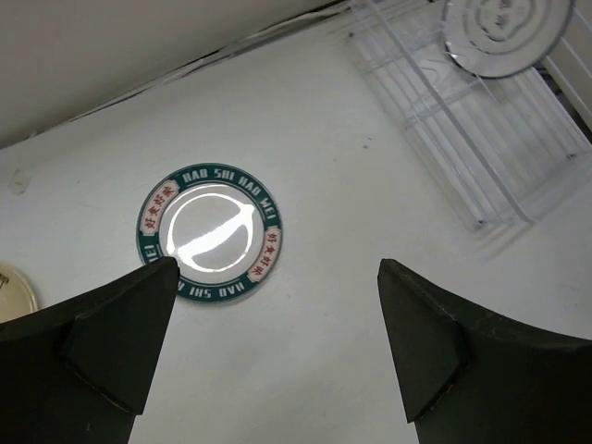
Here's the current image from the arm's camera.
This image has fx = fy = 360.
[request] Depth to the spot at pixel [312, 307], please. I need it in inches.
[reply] 18.9 inches
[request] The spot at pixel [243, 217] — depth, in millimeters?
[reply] 490 millimeters
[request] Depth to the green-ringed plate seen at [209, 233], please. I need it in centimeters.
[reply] 47.6 centimeters
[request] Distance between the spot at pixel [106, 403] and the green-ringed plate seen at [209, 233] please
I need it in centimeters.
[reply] 38.7 centimeters
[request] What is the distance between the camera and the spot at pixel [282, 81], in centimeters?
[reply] 55.2 centimeters
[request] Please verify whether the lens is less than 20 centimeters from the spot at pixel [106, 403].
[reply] Yes
